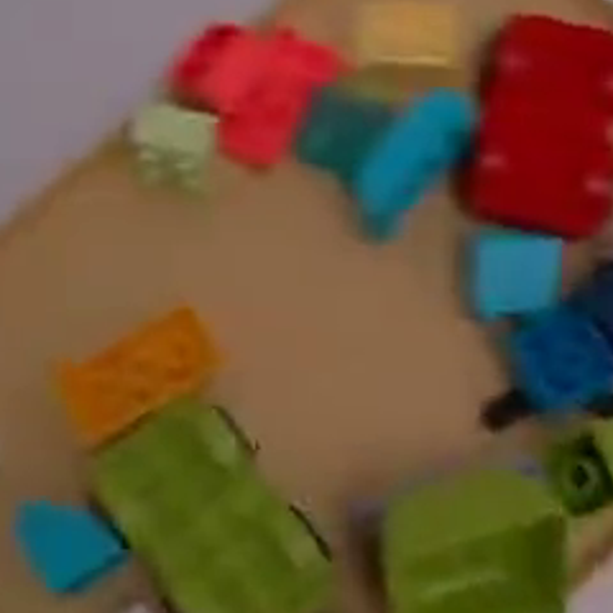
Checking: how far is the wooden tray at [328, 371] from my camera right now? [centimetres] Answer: 41.1 centimetres
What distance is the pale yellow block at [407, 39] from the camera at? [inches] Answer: 16.9 inches
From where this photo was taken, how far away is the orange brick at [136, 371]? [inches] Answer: 15.4 inches
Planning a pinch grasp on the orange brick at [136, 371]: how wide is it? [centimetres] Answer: 3.2 centimetres
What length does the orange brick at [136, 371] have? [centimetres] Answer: 6.4 centimetres
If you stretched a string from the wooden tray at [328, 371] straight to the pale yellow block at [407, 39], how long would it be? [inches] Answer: 5.9 inches
